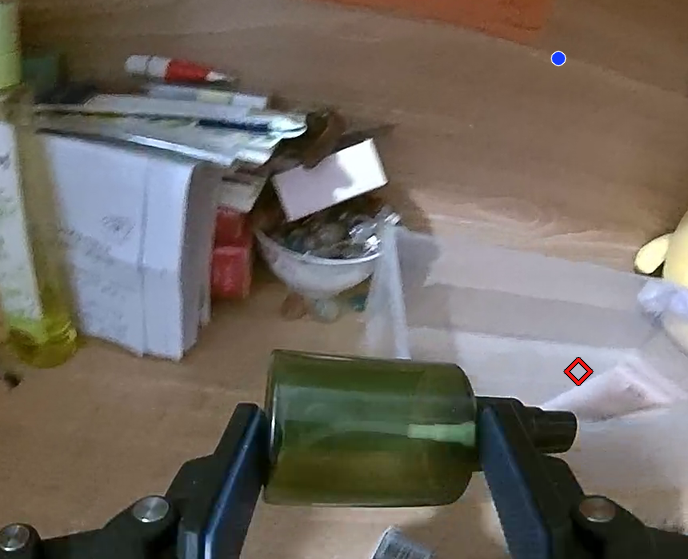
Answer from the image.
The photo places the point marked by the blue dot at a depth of 35 centimetres.
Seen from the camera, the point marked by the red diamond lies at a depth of 35 centimetres.
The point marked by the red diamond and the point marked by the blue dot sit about 26 centimetres from each other.
